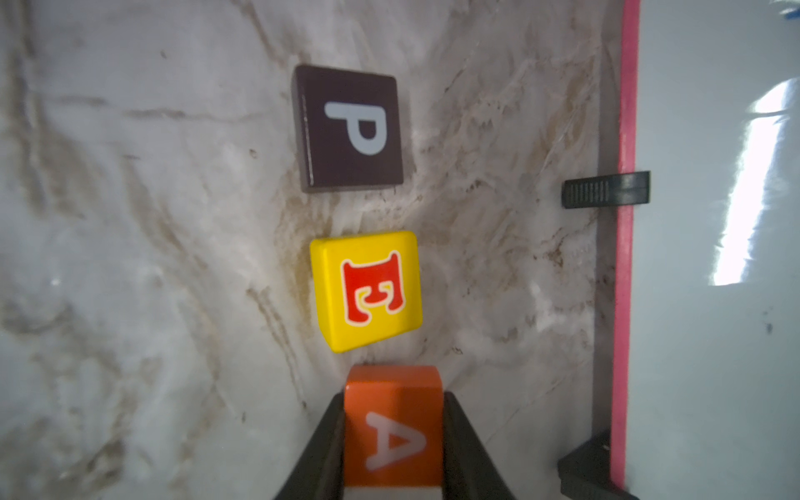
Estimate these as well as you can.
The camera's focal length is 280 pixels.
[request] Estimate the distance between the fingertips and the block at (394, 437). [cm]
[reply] 1.1 cm
